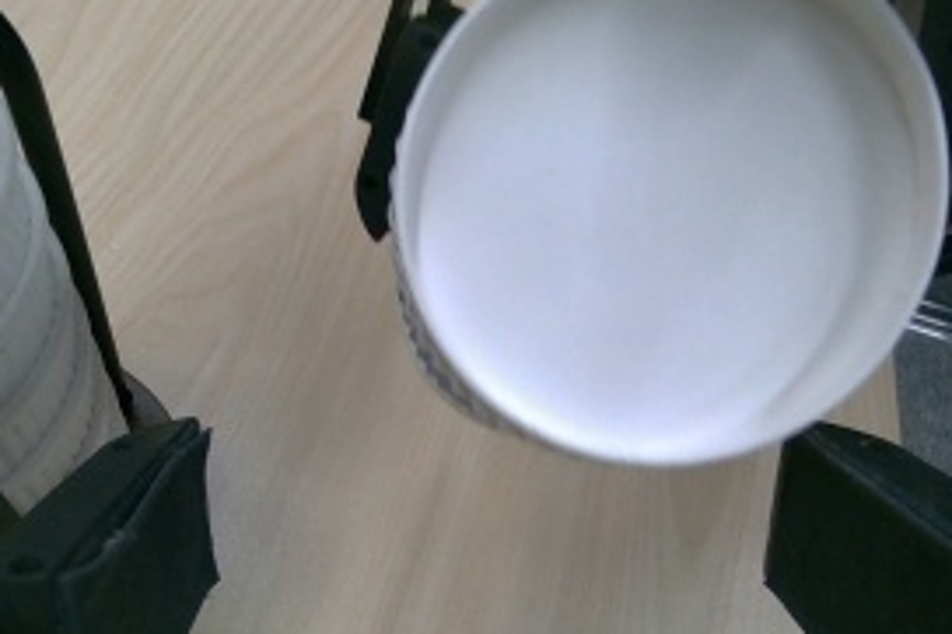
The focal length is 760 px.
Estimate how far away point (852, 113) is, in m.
0.08
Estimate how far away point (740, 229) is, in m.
0.08
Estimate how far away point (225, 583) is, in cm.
19.9
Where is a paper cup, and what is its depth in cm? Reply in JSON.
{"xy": [670, 176], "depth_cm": 8.2}
